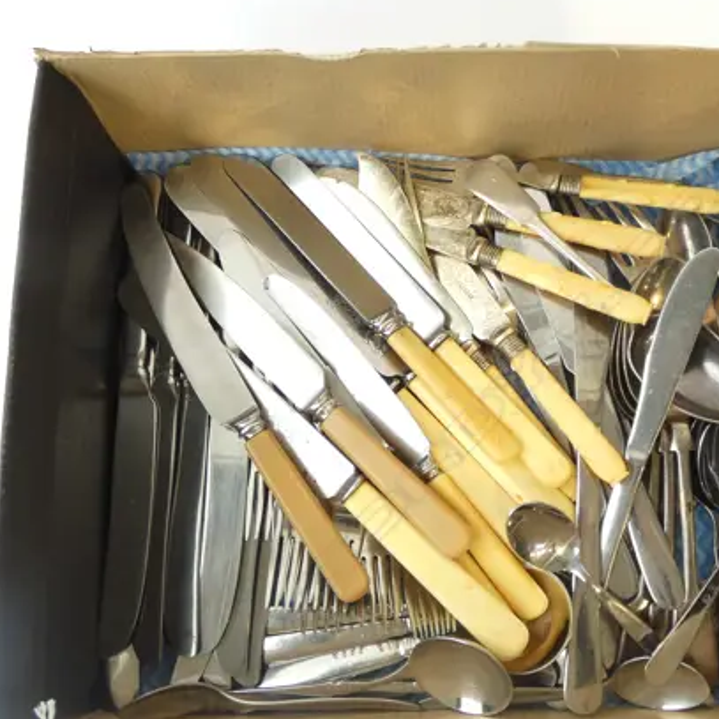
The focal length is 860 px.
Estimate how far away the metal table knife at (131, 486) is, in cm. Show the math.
Edge pixels: (141, 328), (115, 657)
Real size across the line of sight ~ 16.4 cm
Apparent size = sqrt((141 - 115)**2 + (657 - 328)**2) = 330 px
Depth = focal length * real size / apparent size = 860 * 16.4 / 330 = 42.7 cm
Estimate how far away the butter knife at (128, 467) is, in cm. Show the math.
Edge pixels: (139, 326), (114, 657)
Real size across the line of sight ~ 16.5 cm
Apparent size = sqrt((139 - 114)**2 + (657 - 326)**2) = 332 px
Depth = focal length * real size / apparent size = 860 * 16.5 / 332 = 42.7 cm
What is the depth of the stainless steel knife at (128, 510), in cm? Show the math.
Edge pixels: (144, 330), (119, 653)
Real size across the line of sight ~ 16.1 cm
Apparent size = sqrt((144 - 119)**2 + (653 - 330)**2) = 324 px
Depth = focal length * real size / apparent size = 860 * 16.1 / 324 = 42.7 cm
